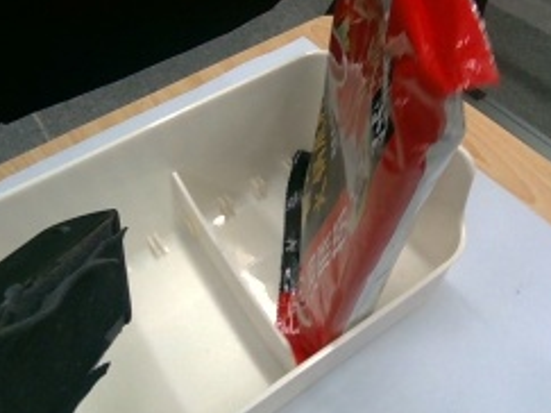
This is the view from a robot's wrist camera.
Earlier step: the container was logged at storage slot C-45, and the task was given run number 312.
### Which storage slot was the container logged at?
The container was logged at storage slot C-45.

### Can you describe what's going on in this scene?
A pale, divided plastic container sits on a white surface with a wood-toned table around it. A shiny, mostly red package stands upright in one compartment, and a dark object with a jagged edge reaches in from the left. Grey flooring and a black area are visible in the background.

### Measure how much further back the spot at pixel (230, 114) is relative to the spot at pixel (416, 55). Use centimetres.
about 17.6 cm

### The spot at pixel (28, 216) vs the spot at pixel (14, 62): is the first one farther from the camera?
no

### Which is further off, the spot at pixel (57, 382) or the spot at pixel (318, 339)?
the spot at pixel (318, 339)

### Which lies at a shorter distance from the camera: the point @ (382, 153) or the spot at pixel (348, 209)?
the point @ (382, 153)

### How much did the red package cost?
I can't tell its price from the photo.

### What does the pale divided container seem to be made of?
It seems to be made of smooth, rigid plastic.

